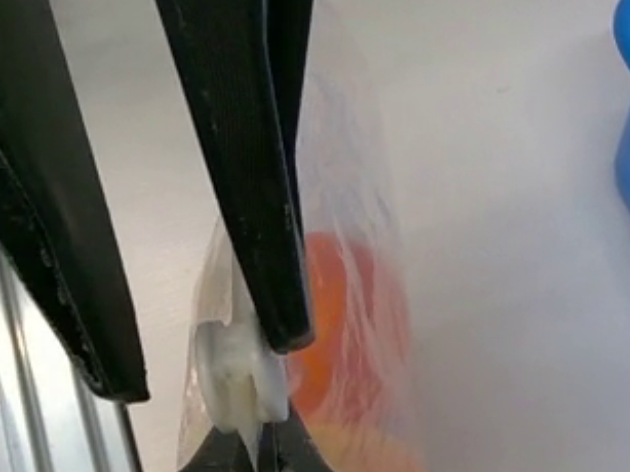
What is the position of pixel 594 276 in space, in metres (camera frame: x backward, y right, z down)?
(-0.458, 0.156, 0.023)

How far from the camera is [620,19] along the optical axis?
385mm

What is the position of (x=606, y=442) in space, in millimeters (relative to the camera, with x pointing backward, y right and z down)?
(-414, 150, 107)

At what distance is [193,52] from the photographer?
88mm

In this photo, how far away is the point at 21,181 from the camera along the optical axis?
0.093 m

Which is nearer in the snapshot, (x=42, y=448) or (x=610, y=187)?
(x=42, y=448)

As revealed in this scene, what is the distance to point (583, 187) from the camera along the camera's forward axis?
19.05 inches

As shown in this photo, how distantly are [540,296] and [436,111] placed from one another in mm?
135

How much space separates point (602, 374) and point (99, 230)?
37.4cm

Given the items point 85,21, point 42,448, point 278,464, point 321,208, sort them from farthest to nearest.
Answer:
1. point 85,21
2. point 321,208
3. point 42,448
4. point 278,464

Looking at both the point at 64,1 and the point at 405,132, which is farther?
the point at 64,1

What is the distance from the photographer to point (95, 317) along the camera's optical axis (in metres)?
0.100

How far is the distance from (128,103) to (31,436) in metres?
0.219

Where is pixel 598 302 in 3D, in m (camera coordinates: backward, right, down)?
(-0.450, 0.156, 0.037)

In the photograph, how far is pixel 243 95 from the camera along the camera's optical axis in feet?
0.296

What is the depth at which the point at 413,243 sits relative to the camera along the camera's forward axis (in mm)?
468

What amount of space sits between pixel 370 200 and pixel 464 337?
9.8cm

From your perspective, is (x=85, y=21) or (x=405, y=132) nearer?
(x=405, y=132)

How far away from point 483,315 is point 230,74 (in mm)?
377

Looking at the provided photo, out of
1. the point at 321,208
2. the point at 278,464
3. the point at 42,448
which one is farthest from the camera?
the point at 321,208

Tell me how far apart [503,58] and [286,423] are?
447mm

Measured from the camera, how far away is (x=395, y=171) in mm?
491

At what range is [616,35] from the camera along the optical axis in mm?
386
